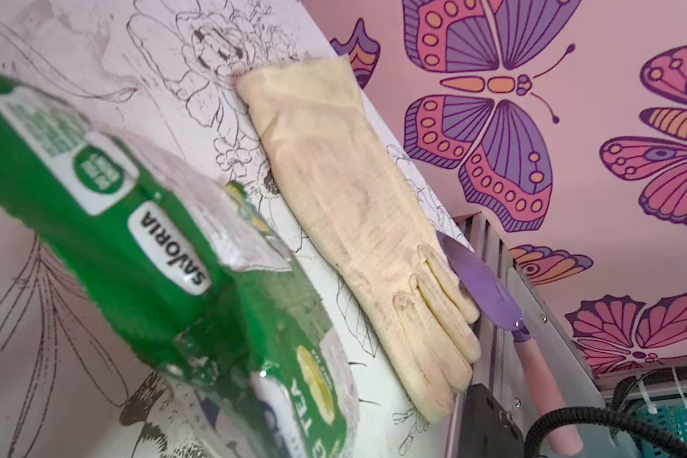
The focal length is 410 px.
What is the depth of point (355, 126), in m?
0.323
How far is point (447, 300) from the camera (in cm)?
32.9
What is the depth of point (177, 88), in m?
0.224
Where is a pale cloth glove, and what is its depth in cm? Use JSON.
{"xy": [352, 201], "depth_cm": 28.6}
